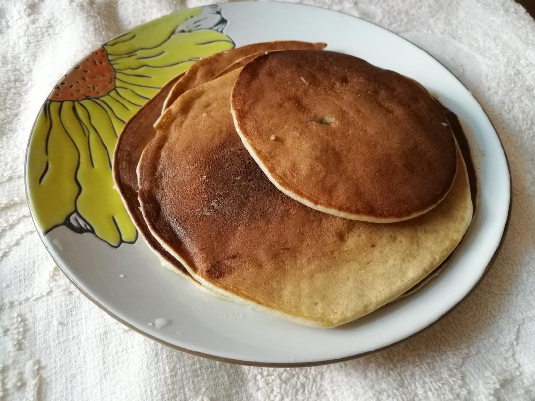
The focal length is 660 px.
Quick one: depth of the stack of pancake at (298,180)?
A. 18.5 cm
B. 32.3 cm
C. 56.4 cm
B
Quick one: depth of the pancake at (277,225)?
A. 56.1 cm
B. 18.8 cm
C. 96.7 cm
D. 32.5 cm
D
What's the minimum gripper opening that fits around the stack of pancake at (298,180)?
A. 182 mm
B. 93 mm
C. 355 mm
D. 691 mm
A
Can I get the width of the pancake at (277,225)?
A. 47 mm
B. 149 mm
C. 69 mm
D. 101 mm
B
